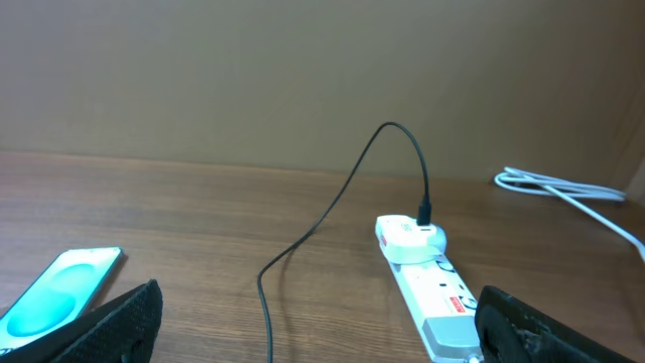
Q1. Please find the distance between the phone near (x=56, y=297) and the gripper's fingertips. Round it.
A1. about 35 cm

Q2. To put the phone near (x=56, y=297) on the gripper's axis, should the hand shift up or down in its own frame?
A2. down

